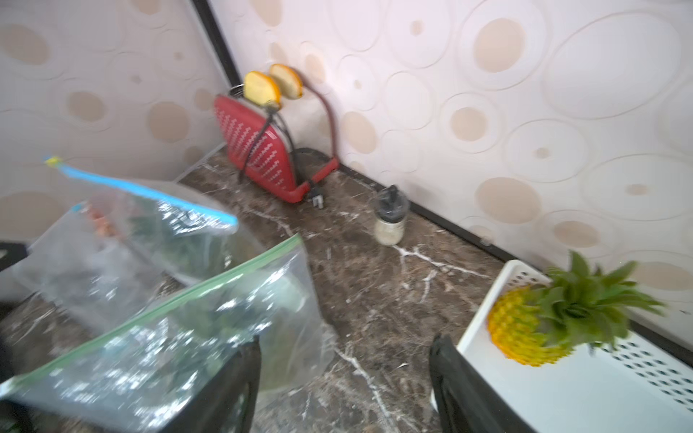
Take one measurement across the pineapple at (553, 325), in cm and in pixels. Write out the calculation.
Physical size ~ 18.6 cm
Opposite edges: (506, 356), (626, 278)
Size in pixels = sqrt((626 - 506)**2 + (356 - 278)**2) = 143 px
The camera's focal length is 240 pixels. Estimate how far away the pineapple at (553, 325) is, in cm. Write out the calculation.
Distance from the camera = focal length * physical size / size in pixels = 240 * 18.6 / 143 = 31.2 cm
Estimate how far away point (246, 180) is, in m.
0.657
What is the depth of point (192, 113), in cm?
69.4
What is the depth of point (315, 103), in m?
0.533
